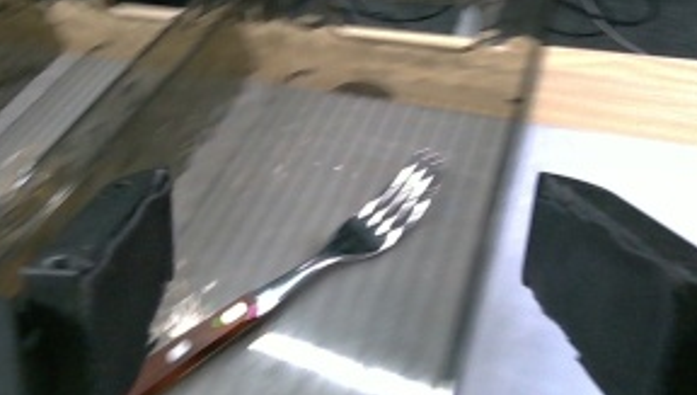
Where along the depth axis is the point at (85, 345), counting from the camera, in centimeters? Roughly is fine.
Approximately 6 cm.
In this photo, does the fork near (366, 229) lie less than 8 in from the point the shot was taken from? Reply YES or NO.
NO
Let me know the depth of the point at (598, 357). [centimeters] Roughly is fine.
Estimated at 8 cm.
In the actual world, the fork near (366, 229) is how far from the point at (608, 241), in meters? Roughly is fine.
roughly 0.18 m
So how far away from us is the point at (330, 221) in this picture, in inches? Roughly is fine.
Roughly 10 in from the viewpoint.
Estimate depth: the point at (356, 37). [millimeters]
About 305 mm from the camera.
